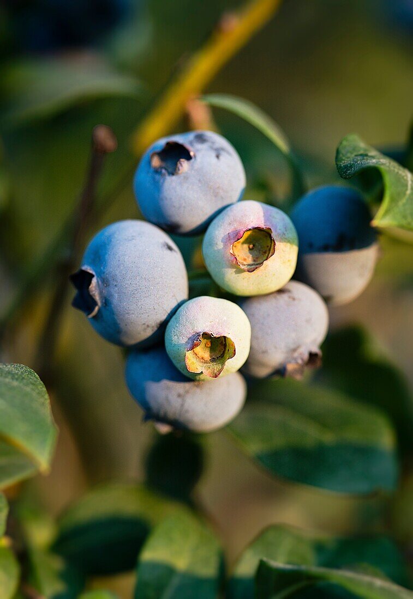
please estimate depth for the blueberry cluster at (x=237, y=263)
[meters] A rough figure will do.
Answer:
0.11 meters, roughly.
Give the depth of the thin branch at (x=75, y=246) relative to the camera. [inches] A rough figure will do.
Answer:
Close to 5 inches.
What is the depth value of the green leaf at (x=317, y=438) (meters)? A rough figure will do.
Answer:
About 0.14 meters.
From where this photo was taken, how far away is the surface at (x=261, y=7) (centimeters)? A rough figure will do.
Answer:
It's roughly 17 centimeters from the lens.
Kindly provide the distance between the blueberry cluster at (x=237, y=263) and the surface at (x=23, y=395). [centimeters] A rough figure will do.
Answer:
The distance is about 3 centimeters.
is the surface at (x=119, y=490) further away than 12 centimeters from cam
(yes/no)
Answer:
yes
